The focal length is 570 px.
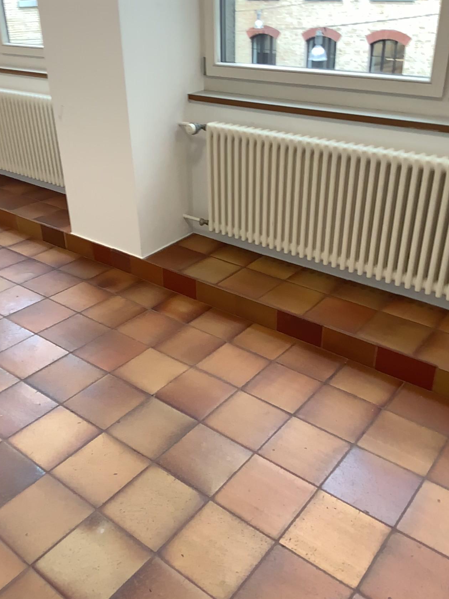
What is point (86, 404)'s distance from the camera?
2.23 metres

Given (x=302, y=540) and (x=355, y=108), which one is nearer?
(x=302, y=540)

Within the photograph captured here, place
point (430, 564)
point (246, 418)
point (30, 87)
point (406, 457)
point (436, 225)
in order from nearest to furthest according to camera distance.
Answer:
point (430, 564), point (406, 457), point (246, 418), point (436, 225), point (30, 87)

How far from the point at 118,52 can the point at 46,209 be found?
1.55 meters

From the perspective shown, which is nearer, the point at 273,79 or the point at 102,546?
the point at 102,546

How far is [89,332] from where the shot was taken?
2.69 meters

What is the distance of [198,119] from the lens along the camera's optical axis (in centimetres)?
302

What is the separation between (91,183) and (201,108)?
0.75m

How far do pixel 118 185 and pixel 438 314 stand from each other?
173 cm

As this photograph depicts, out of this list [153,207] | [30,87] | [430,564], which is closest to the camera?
[430,564]

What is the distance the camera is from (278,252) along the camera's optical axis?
2985 mm

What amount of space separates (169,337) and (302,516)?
1.13 m

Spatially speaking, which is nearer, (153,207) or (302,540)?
(302,540)

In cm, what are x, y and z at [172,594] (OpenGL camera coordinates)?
(-14, -79, -155)

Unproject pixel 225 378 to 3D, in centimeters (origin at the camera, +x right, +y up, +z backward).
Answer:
(0, -33, -238)

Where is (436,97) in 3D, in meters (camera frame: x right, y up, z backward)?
(0.90, 0.85, -2.38)

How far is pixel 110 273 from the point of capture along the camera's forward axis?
3236 millimetres

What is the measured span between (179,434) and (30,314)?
119 cm

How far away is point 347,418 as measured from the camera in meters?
2.16

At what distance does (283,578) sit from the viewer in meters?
1.59

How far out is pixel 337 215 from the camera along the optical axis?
2664 mm

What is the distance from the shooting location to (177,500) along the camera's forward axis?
5.98 feet

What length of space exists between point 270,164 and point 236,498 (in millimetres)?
1623
